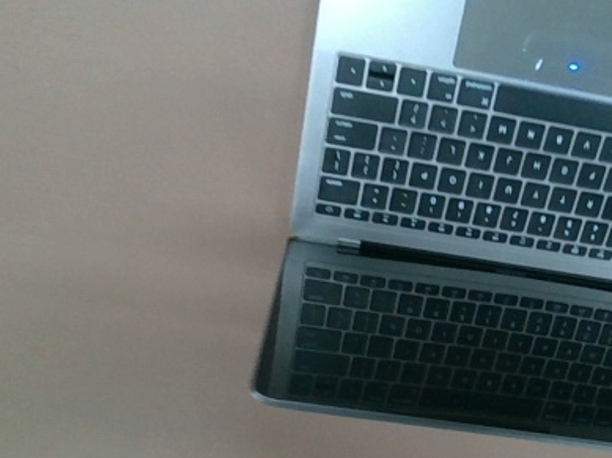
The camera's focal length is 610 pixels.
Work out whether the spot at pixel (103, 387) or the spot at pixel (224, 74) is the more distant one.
the spot at pixel (103, 387)
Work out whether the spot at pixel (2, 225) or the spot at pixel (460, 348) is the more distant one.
the spot at pixel (2, 225)
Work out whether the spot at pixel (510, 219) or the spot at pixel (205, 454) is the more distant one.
the spot at pixel (205, 454)
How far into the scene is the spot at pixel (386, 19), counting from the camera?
0.368 meters
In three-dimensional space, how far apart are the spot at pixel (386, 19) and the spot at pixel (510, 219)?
0.149 meters
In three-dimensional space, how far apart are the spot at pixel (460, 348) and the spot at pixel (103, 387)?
0.284 meters
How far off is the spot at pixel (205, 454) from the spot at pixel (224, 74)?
0.280 meters
